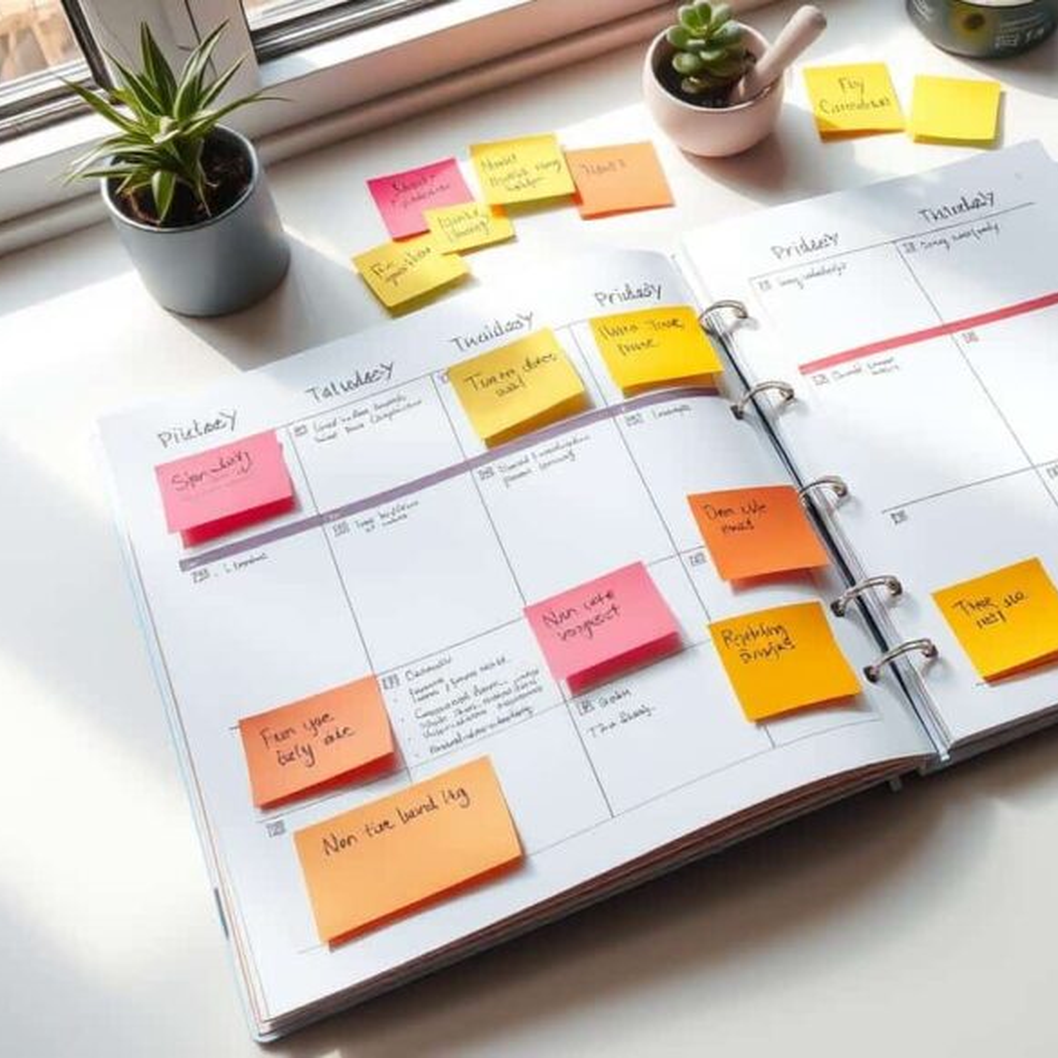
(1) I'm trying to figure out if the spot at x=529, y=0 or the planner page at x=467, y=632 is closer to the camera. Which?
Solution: the planner page at x=467, y=632
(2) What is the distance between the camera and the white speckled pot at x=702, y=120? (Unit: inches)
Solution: about 32.7in
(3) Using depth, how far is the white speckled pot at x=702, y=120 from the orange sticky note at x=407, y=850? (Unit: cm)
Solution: about 32.2cm
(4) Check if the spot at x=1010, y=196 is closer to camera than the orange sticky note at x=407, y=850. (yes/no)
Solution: no
